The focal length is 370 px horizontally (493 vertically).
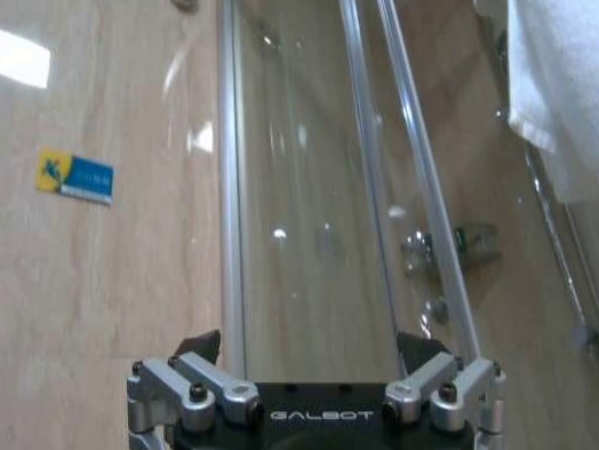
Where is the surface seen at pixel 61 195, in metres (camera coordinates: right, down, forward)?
(-0.427, -0.040, 0.646)

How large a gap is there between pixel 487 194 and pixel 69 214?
1.211 metres

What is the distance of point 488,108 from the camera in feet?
4.218

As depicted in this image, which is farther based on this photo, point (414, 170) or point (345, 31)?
point (345, 31)

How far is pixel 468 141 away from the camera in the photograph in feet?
4.365

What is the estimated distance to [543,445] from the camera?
1.028 metres

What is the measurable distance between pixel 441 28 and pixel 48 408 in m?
1.553

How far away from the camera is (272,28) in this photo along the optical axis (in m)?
0.880

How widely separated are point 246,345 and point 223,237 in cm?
19.2

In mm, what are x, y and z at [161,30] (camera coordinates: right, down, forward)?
(-340, -359, 895)

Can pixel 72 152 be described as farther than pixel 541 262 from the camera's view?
No

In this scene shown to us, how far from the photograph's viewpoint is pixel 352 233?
57.0 cm

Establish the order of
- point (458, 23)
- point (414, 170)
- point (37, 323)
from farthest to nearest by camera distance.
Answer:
point (458, 23)
point (37, 323)
point (414, 170)

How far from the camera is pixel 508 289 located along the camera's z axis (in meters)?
1.167

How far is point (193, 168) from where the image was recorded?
0.843m

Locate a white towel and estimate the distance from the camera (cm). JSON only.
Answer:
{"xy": [573, 53], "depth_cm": 34.0}

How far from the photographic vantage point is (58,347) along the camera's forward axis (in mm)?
581

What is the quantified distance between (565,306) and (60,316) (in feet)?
3.953
